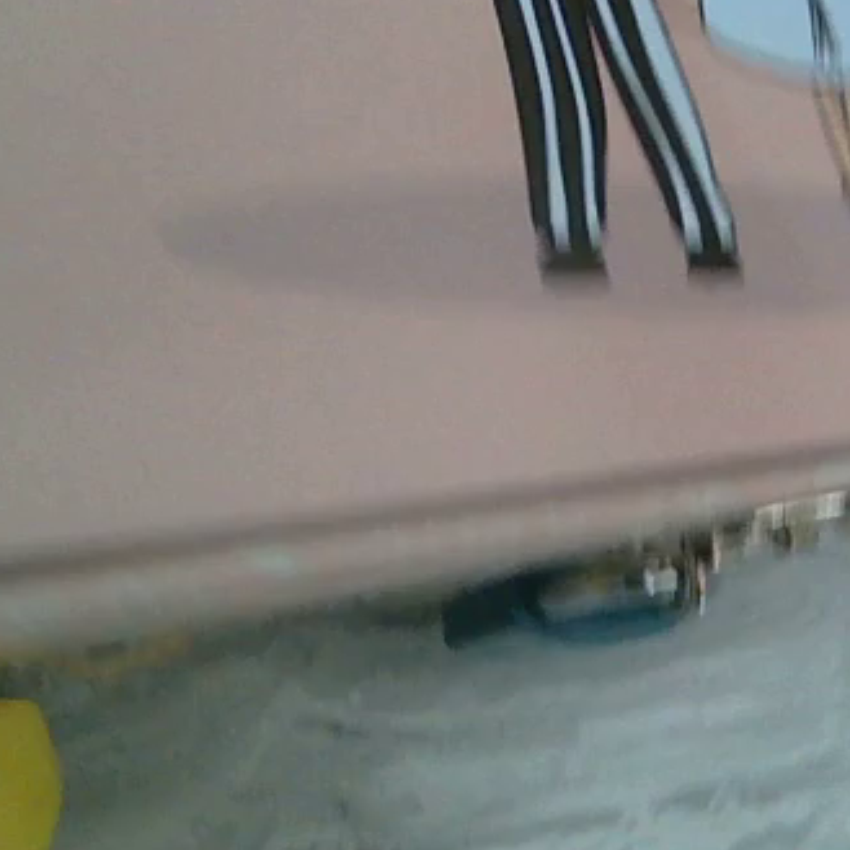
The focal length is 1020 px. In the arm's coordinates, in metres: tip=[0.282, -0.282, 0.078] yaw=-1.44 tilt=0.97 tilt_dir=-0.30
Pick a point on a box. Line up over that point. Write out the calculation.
Box: pixel (86, 275)
Spot straight below the gripper: (324, 775)
Offset right in the image ≈ -0.048 m
Offset up in the image ≈ 0.025 m
Image right, in the arm's axes = (cos(yaw), sin(yaw)) = (cos(-1.44), sin(-1.44)) = (0.130, -0.991)
Image up, in the arm's axes = (-sin(yaw), cos(yaw)) = (0.991, 0.130)
Move = offset right · image right + offset up · image up = -0.048 · (0.130, -0.991) + 0.025 · (0.991, 0.130) = (0.019, 0.051) m
Target = tip + move = (0.282, -0.282) + (0.019, 0.051) = (0.301, -0.231) m
Length of the move = √(0.019² + 0.051²) = 0.054 m
Lined up already (within 0.02 m)? 0.054 ≥ 0.02, so no
